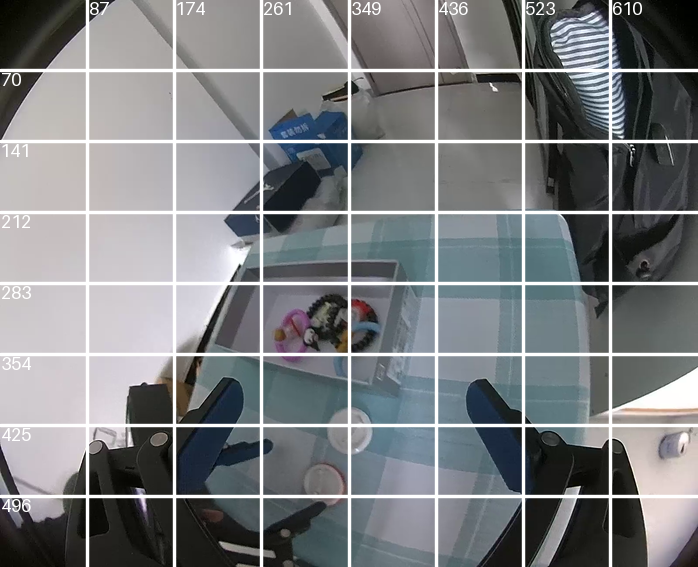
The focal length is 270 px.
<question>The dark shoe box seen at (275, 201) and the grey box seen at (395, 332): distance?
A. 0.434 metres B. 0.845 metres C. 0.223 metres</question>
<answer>B</answer>
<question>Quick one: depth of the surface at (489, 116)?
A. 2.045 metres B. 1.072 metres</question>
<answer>B</answer>
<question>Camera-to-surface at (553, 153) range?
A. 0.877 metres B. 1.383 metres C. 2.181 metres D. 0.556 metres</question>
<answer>D</answer>
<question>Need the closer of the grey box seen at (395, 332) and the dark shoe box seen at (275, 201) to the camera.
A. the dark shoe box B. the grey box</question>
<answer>B</answer>
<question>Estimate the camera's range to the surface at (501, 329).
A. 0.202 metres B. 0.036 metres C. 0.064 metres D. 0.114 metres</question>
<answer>A</answer>
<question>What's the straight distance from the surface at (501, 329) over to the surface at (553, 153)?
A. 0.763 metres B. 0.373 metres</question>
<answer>A</answer>
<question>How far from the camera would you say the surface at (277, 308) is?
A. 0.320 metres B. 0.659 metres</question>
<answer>A</answer>
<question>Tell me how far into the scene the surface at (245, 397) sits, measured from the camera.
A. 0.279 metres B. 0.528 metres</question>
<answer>A</answer>
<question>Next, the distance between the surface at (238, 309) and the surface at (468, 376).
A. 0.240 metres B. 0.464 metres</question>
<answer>A</answer>
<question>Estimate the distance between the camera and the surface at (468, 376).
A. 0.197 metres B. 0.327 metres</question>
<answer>A</answer>
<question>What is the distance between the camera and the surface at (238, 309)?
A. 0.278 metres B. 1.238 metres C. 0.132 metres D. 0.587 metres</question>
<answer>A</answer>
